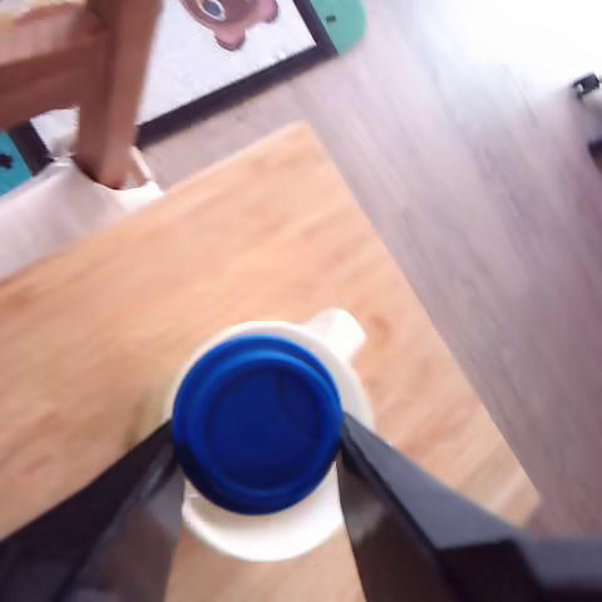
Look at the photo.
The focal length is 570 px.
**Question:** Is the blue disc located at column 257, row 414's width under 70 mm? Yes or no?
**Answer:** yes

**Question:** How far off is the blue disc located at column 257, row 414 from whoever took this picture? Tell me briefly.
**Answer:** Maybe 117 mm.

